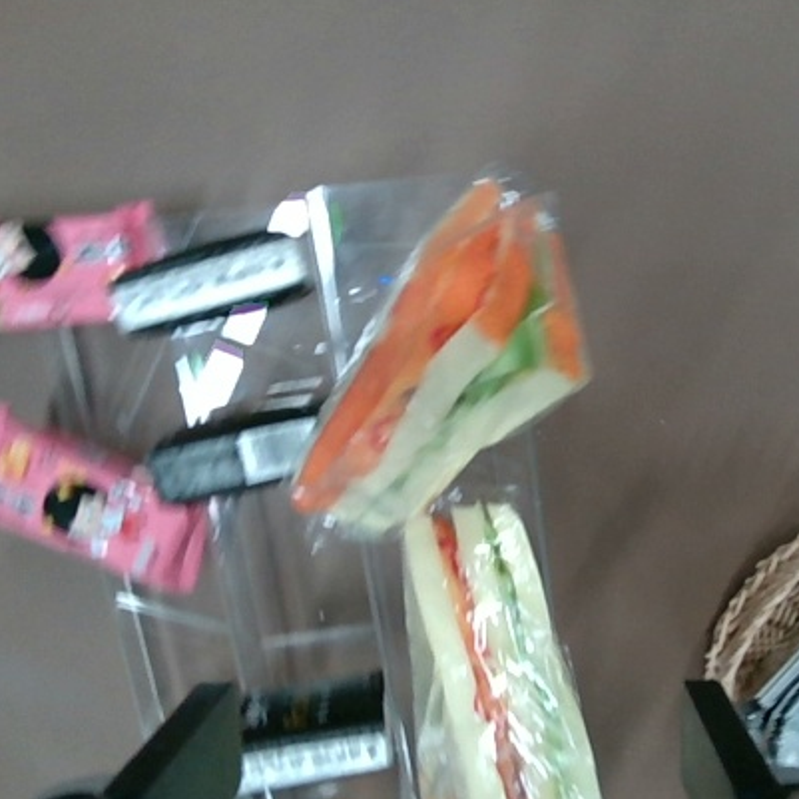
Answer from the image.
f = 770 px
sideways and vertical correction to aim the gripper at the sandwich at pixel (509, 784) in meters?
Right by 0.007 m, down by 0.083 m
How far ahead of the fingertips, along the approach axis, is the sandwich at pixel (509, 784) in meters?
0.097 m
